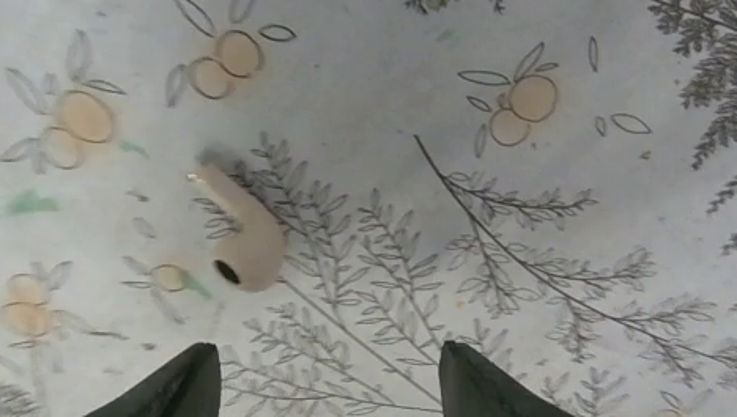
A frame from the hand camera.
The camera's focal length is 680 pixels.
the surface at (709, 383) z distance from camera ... 0.18 metres
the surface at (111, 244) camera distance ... 0.16 metres
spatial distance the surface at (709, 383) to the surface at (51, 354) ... 0.18 metres
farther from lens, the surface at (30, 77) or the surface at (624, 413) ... The surface at (624, 413)
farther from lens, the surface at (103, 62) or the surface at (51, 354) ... The surface at (51, 354)
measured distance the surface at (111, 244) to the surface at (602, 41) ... 0.12 metres
